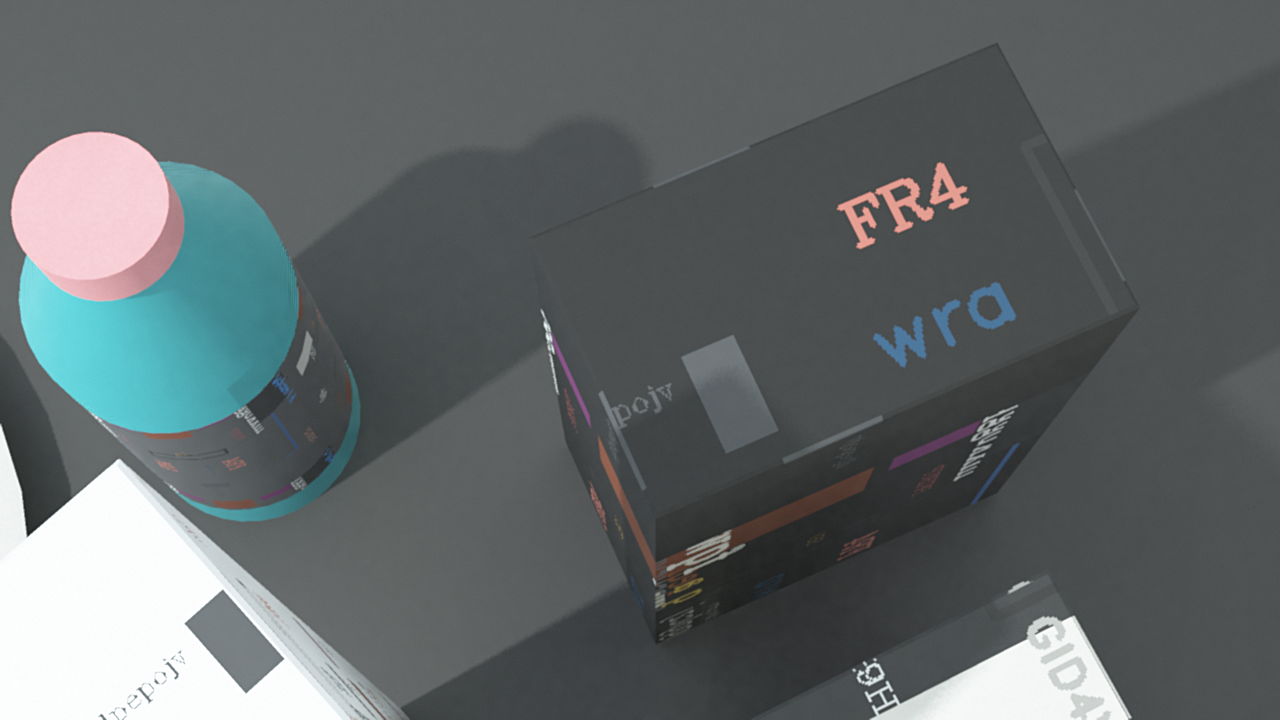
- the box seen at column 823, row 337 z distance from camera: 368 millimetres.
- depth at the bottle seen at column 182, row 326: 403 millimetres.
- lens-to-point column 795, row 151 distance: 379 millimetres.
- Euclidean distance the bottle seen at column 182, row 326 to the box seen at column 823, row 337: 132 millimetres.
- point column 255, row 453 or point column 366, row 9 in front: Point column 255, row 453.
